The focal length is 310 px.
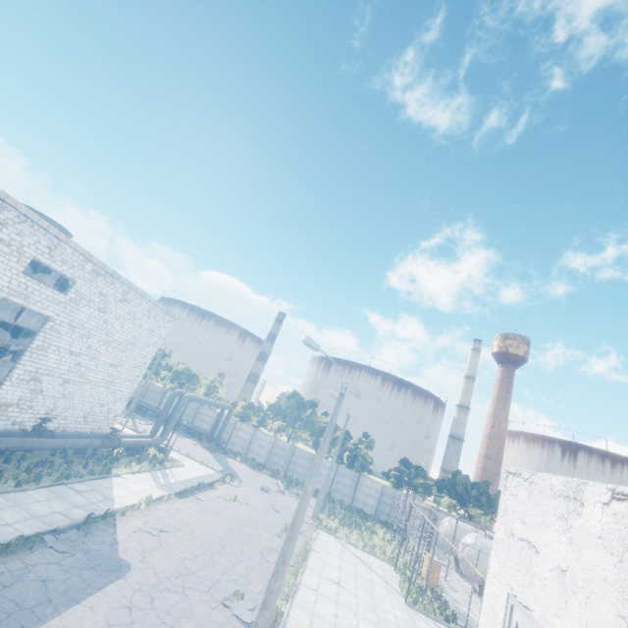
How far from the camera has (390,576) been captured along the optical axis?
68.3 ft

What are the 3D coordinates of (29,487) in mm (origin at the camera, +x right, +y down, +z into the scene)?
(-12333, 7519, 13633)

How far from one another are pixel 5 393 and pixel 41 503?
845 cm

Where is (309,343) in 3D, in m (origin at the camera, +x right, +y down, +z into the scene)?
(-0.19, 1.30, 13.65)

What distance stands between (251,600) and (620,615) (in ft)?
40.7

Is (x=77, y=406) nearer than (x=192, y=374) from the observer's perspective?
Yes

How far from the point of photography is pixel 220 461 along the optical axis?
33.1m

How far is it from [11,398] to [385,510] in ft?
121

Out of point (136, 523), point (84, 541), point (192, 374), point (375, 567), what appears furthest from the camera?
point (192, 374)

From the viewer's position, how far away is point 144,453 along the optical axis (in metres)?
24.3

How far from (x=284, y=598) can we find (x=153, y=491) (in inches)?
396

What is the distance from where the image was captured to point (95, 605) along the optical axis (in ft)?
30.3

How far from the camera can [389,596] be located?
17.9 metres

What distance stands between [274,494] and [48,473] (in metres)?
18.8

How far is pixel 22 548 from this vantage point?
1027 cm

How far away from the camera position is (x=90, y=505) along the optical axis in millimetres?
14445

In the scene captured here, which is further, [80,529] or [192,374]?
[192,374]

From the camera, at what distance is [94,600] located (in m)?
9.42

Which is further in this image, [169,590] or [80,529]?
[80,529]

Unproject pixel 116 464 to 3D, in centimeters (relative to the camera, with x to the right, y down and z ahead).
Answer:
(-1296, 987, 2058)

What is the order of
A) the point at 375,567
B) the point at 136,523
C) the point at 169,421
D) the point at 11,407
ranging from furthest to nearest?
the point at 169,421, the point at 375,567, the point at 11,407, the point at 136,523

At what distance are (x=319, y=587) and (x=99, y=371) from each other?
66.6ft

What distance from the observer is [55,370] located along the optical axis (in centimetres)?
2016
